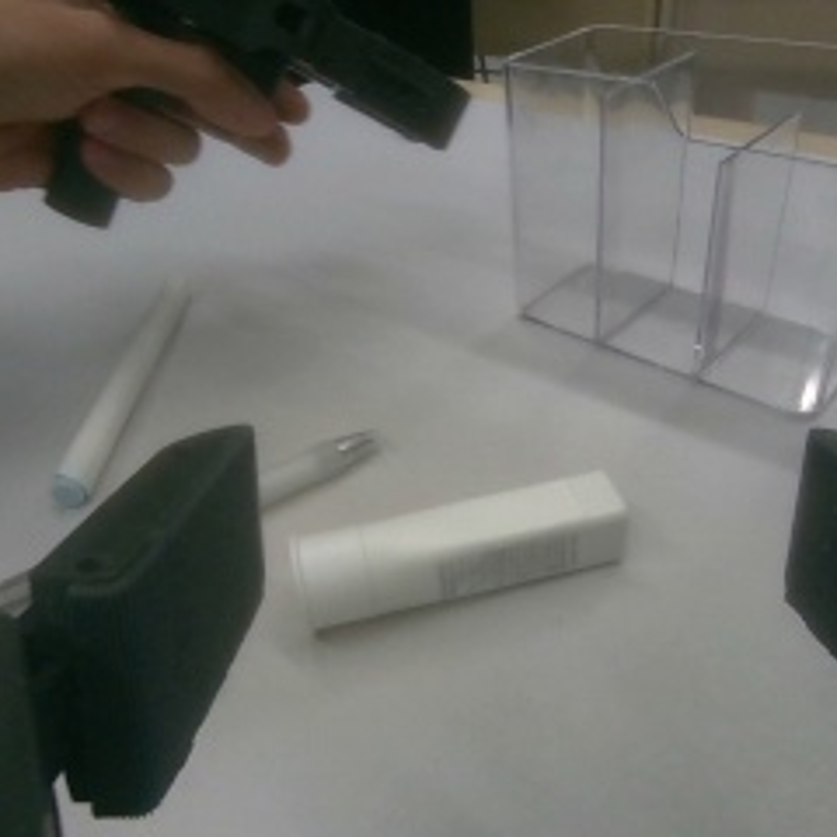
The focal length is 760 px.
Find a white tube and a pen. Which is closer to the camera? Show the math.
White tube: pixel (496, 542), depth: about 19.6 cm
Pen: pixel (336, 455), depth: about 25.5 cm
Comparison: 19.6 < 25.5
Closer to the camera: white tube
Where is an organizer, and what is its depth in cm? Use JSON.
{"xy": [716, 151], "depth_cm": 22.3}
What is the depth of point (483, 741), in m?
0.17
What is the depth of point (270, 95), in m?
0.28
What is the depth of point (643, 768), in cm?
16.7
